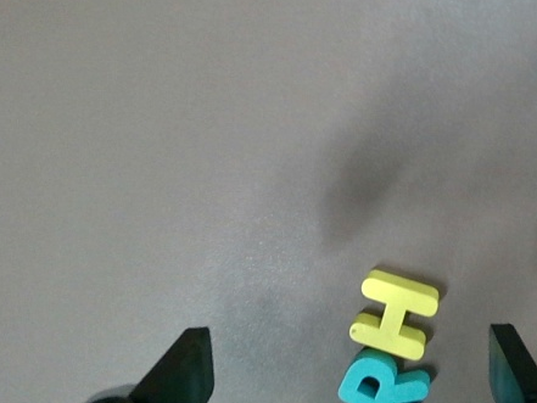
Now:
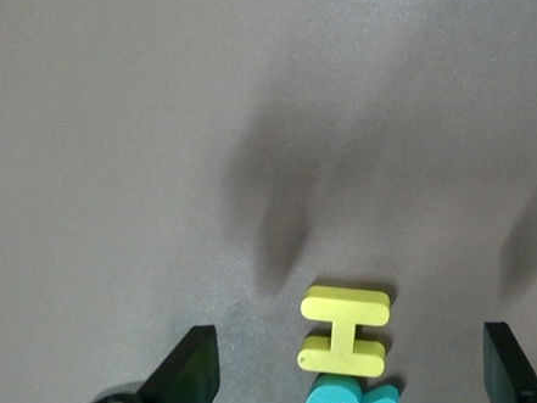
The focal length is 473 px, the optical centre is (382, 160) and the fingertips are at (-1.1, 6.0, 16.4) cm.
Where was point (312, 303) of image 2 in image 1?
[371, 284]
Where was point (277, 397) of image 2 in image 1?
[323, 359]
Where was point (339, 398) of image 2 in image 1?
[377, 372]
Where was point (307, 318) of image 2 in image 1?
[365, 296]
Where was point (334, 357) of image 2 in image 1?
[381, 334]
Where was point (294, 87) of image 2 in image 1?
[393, 96]
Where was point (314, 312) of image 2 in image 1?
[372, 292]
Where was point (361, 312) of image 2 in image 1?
[412, 301]
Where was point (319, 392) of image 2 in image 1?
[361, 363]
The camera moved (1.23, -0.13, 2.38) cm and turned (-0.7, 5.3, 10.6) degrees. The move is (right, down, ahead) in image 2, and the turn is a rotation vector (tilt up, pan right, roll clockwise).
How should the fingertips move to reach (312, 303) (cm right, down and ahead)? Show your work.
In image 1: (371, 284)
Lens distortion: small
Without the rotation = (371, 284) rotated by (0.7, -5.3, -10.6) degrees = (350, 282)
Disparity in x = 350 - 312 = 38 px
Pixels from centre = 350 - 382 = -32 px
Depth = (focal length · move right - pixels from centre · move ahead) / disparity = (473 · 1.23 - (-32) · 2.38) / 38 = (581.79 - (-76.16)) / 38 = 657.95 / 38 = 17.3 cm
Right of the camera = (x - centre x) · depth / focal length = (312 - 382) · 17.3 / 473 = -2.6 cm
Down from the camera = (y - centre y) · depth / focal length = (303 - 160) · 17.3 / 473 = 5.2 cm
Offset = (right, down, depth) - fingertips = (-2.6, 5.2, 17.3) - (-1.1, 6.0, 16.4) = (-1.5, -0.8, 0.9) cm
Between the fingers? maybe
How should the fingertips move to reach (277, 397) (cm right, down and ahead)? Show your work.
In image 1: (323, 359)
Lens distortion: small
Without the rotation = (323, 359) rotated by (0.7, -5.3, -10.6) degrees = (316, 366)
Disparity in x = 316 - 277 = 39 px
Pixels from centre = 316 - 382 = -66 px
Depth = (focal length · move right - pixels from centre · move ahead) / disparity = (473 · 1.23 - (-66) · 2.38) / 39 = (581.79 - (-157.08)) / 39 = 738.87 / 39 = 18.9 cm
Right of the camera ≈ -4.3 cm
Down from the camera ≈ 9.6 cm
Offset = (right, down, depth) - fingertips = (-4.3, 9.6, 18.9) - (-1.1, 6.0, 16.4) = (-3.2, 3.6, 2.5) cm
Between the fingers? no
